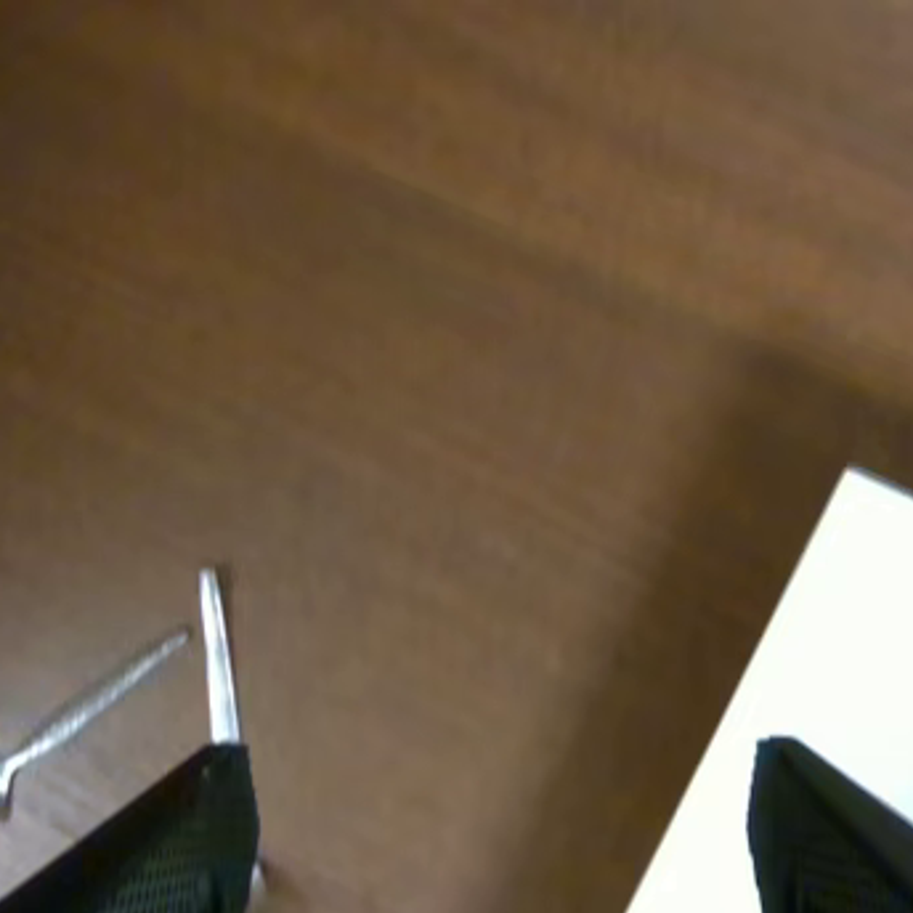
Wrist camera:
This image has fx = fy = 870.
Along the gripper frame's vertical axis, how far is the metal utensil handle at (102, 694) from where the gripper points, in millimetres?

down: 137 mm

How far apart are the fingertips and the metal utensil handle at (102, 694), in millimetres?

269 mm

